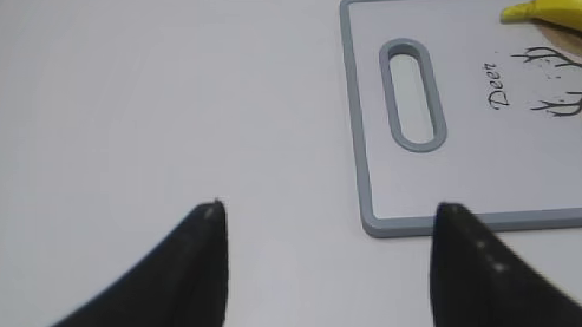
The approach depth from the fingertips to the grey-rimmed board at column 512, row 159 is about 26.1 cm.
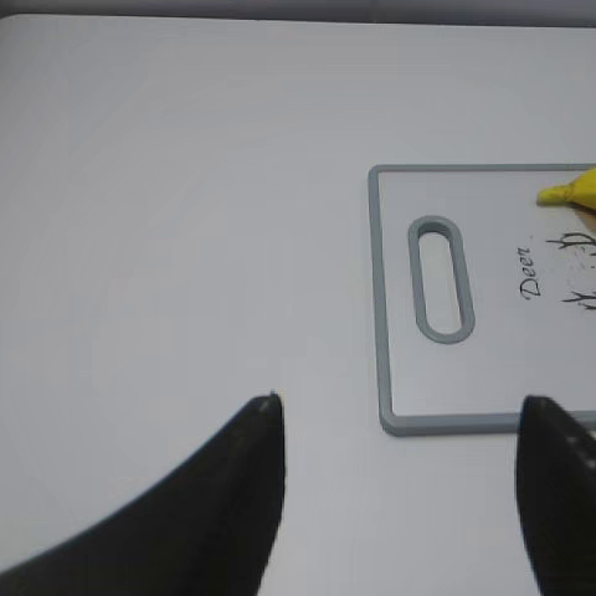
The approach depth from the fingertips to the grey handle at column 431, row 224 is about 35.4 cm.
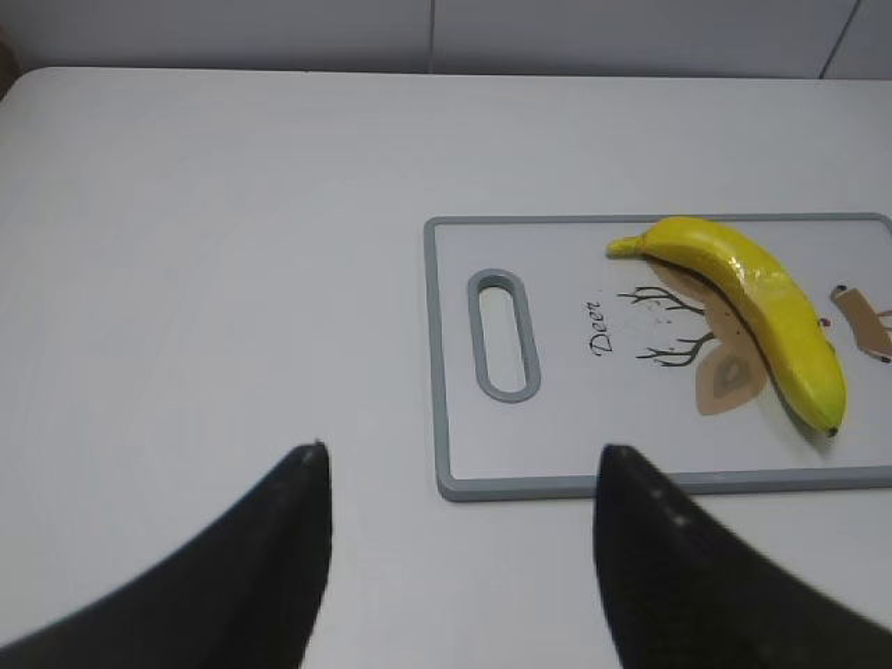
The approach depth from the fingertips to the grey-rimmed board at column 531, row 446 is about 24.3 cm.
